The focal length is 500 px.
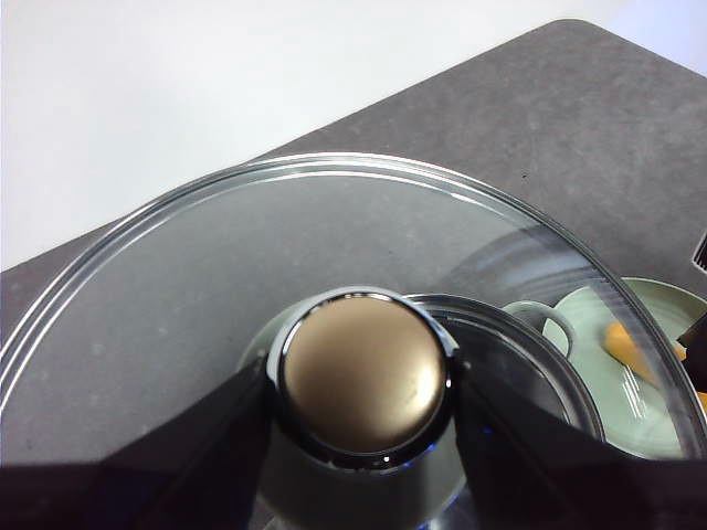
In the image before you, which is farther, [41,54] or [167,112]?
[167,112]

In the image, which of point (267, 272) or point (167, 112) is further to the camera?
point (167, 112)

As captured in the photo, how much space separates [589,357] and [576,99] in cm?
48.6

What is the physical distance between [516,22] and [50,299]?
37.93 inches

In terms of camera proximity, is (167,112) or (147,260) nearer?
(147,260)

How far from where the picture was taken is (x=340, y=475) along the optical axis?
112 mm

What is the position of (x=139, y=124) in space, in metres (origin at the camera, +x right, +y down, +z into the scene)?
(-0.283, -0.181, 0.643)

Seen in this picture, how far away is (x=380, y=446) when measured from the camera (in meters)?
0.10

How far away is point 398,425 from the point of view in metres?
0.10

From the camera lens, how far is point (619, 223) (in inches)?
25.46

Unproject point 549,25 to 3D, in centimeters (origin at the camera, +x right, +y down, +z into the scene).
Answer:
(36.1, -46.1, 96.8)

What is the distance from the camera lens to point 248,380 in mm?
111

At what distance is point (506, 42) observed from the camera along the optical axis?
94.7 centimetres

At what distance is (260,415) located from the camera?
0.11 metres

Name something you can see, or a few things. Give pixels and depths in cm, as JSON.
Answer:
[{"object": "lid", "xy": [166, 287], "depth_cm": 56.5}]

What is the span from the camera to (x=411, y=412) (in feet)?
0.34

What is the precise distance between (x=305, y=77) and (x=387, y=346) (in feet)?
2.31

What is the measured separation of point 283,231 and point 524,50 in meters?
0.64
